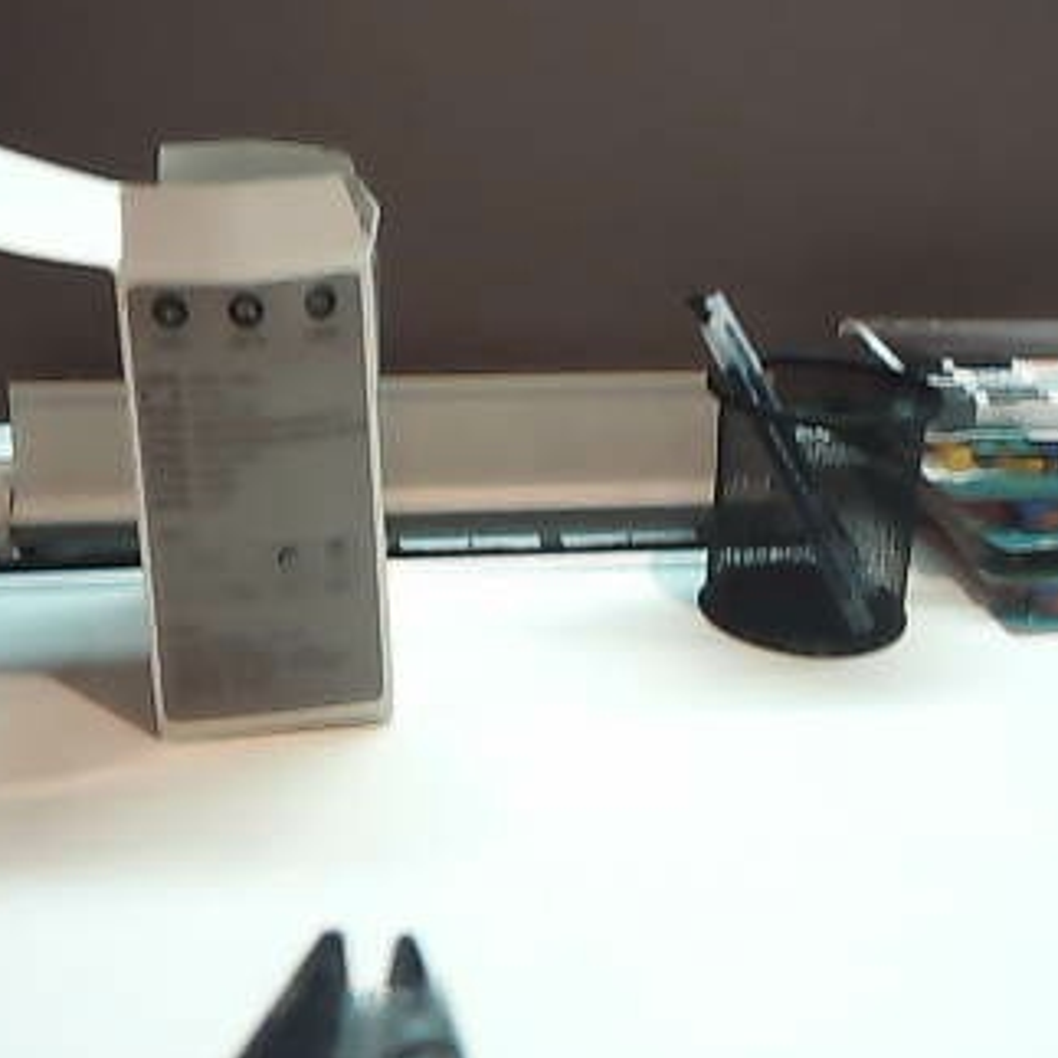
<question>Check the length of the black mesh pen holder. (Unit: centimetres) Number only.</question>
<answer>12.4</answer>
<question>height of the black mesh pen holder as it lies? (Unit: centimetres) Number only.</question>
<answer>9.4</answer>
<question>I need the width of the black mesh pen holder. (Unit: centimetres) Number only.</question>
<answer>7.7</answer>
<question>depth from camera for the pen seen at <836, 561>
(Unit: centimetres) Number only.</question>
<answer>57.3</answer>
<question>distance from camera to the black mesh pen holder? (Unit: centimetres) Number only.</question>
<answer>56.7</answer>
